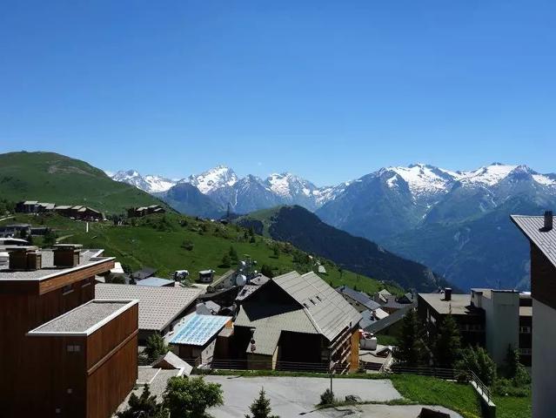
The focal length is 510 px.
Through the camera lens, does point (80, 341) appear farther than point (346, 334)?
No

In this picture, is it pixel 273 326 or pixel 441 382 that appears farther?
pixel 273 326

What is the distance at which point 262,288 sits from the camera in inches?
2010

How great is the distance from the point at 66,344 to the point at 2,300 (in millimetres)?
3792

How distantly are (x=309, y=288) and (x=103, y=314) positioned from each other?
33.1m

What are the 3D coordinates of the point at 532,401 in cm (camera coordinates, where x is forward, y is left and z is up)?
(3128, -1577, -1193)

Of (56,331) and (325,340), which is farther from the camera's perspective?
(325,340)

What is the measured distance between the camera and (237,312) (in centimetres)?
5385

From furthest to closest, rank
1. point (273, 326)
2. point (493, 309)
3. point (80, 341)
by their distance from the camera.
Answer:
1. point (493, 309)
2. point (273, 326)
3. point (80, 341)

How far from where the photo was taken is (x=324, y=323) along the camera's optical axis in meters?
49.0

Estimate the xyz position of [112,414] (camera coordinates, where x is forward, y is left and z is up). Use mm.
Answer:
(26240, 8573, -10631)

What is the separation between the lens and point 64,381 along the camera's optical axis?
22.7m

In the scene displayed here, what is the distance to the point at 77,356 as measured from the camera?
22772 millimetres

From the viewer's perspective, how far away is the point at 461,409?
33.4 metres

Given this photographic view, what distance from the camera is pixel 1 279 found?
22792mm

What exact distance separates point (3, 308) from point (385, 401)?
2368 centimetres

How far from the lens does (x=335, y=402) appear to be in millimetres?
32464

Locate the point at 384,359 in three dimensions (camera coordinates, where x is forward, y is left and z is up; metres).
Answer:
(70.92, -14.89, -21.06)

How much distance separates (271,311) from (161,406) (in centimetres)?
2643

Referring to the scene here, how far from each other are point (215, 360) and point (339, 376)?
1204 centimetres

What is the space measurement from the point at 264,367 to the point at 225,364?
12.6 ft

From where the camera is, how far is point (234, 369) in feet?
143

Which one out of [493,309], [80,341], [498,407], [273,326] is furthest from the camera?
[493,309]
